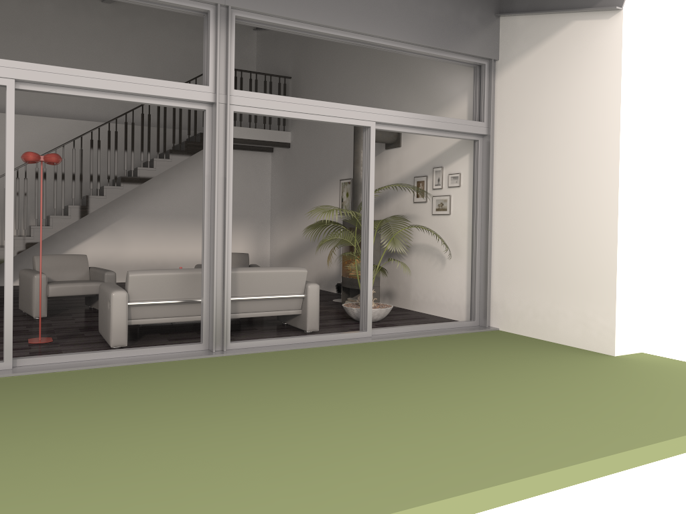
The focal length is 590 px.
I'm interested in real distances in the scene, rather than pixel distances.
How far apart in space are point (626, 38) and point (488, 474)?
4374 mm

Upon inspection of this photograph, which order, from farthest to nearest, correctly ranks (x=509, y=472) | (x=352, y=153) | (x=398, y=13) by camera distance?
1. (x=352, y=153)
2. (x=398, y=13)
3. (x=509, y=472)

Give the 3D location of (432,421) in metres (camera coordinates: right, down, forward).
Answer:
(0.53, 1.12, 3.52)

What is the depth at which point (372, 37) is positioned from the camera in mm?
5994

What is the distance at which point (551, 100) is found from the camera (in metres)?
6.10

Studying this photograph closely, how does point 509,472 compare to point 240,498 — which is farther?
point 509,472

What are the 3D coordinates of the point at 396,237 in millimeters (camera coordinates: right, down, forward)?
(723, 53, 8053)

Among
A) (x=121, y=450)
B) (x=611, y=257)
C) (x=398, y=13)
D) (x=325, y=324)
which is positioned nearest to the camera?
(x=121, y=450)

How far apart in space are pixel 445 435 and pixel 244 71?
9.41m

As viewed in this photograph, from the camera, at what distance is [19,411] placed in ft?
11.7

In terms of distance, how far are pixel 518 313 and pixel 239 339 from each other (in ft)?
9.86

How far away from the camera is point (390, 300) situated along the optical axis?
341 inches

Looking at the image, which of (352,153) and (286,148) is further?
(286,148)

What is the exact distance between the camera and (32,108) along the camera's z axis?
448 inches

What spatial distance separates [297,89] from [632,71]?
283 inches

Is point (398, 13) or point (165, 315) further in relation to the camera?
point (398, 13)

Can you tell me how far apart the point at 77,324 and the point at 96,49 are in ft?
24.1

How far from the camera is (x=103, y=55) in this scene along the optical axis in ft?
39.3

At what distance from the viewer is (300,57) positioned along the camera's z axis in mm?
11451

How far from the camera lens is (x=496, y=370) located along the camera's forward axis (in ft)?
15.8

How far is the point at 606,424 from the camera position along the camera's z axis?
3.53 m

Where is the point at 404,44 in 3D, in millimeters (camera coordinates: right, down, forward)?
(639, -1977, 6187)

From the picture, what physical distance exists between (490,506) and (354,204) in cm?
590
